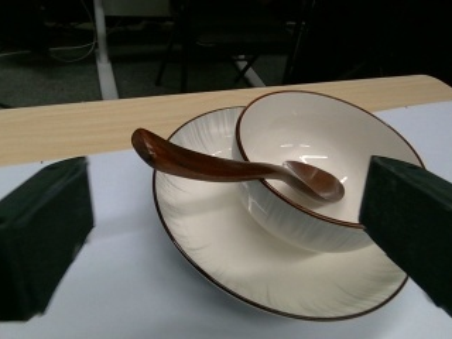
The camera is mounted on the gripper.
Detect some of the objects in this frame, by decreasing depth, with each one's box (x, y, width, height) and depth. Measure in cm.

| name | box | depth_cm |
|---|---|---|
| black chair | [155, 0, 139, 92] | 104.8 |
| white bowl | [233, 90, 189, 163] | 21.9 |
| white plate | [154, 107, 253, 214] | 21.1 |
| brown wooden spoon | [131, 129, 214, 73] | 9.5 |

